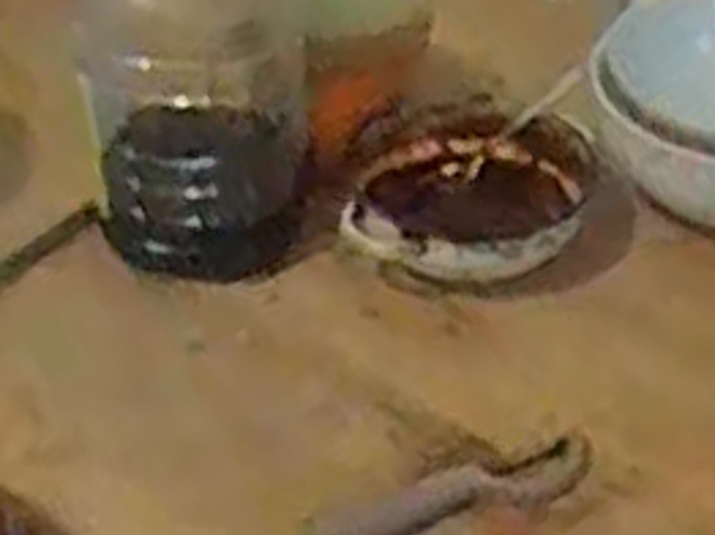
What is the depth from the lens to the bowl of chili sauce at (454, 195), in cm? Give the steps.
Opposite edges: (344, 197), (590, 197)
True size across the view ~ 14.5 cm
Apparent size = 590 - 344 = 246 px
Focal length ~ 1600 px
Distance from the camera = focal length * true size / apparent size = 1600 * 14.5 / 246 = 94.3 cm
